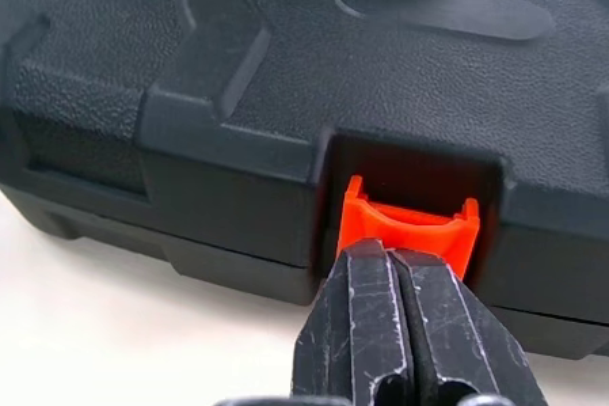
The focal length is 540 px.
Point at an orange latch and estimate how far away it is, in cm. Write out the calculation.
Location: (408, 224)
Opposite edges: (342, 215), (477, 238)
Size in pixels = sqrt((477 - 342)**2 + (238 - 215)**2) = 137 px
Physical size ~ 2.7 cm
Depth = focal length * physical size / size in pixels = 540 * 2.7 / 137 = 10.6 cm
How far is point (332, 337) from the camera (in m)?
0.069
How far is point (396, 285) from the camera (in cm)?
8.3
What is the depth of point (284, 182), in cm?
10.8
